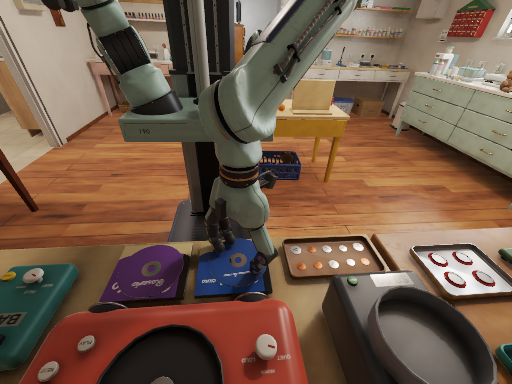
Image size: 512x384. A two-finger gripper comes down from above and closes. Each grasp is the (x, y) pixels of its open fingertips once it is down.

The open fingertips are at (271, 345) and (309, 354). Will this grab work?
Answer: No

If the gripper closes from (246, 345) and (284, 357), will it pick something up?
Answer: Yes

